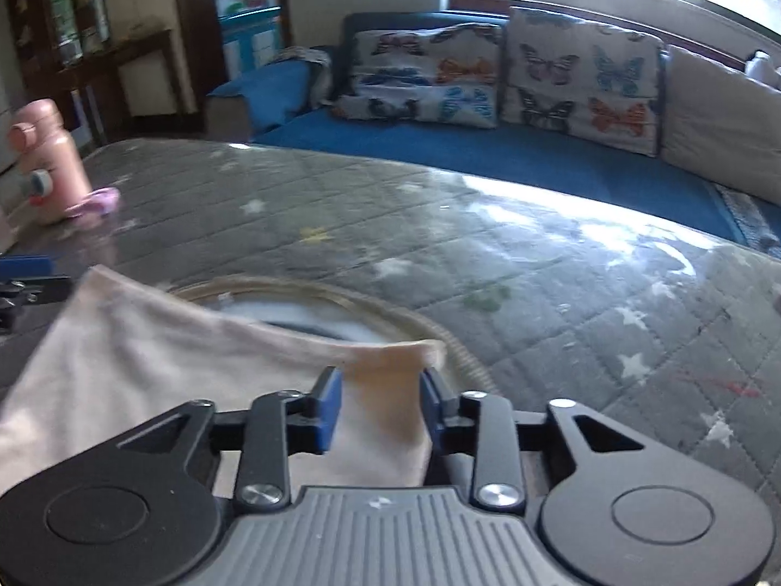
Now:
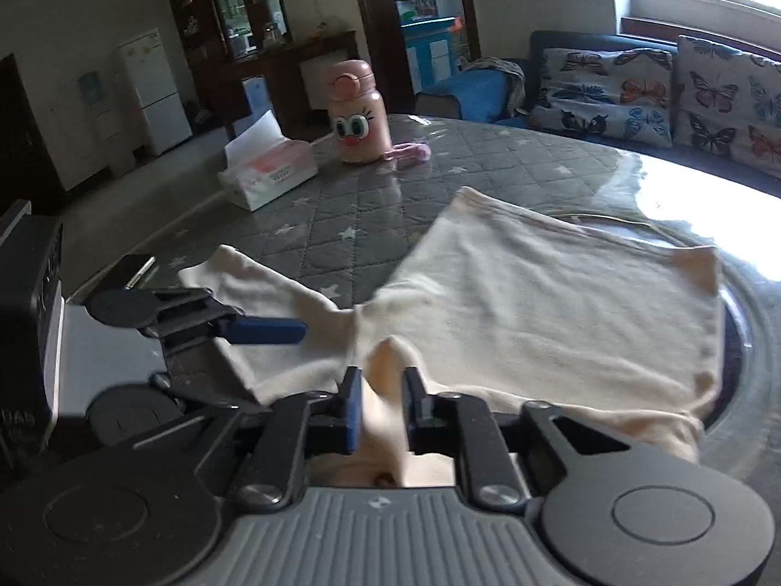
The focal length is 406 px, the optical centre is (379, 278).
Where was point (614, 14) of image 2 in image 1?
out of view
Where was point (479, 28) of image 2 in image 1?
[292, 16]
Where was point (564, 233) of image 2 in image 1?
[191, 332]
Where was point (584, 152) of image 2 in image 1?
[300, 171]
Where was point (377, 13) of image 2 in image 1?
[193, 9]
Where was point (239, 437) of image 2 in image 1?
on the gripper
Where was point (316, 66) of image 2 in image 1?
[133, 70]
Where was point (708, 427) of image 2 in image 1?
out of view
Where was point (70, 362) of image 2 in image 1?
out of view
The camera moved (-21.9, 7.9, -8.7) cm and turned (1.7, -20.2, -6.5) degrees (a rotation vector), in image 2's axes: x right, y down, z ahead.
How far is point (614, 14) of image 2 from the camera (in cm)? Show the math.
In image 1: out of view, so can't triangulate
Depth by eye ≈ 136.9 cm
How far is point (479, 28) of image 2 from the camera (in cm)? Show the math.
In image 1: (292, 16)
Lens distortion: too large to triangulate
Depth by eye ≈ 190.0 cm
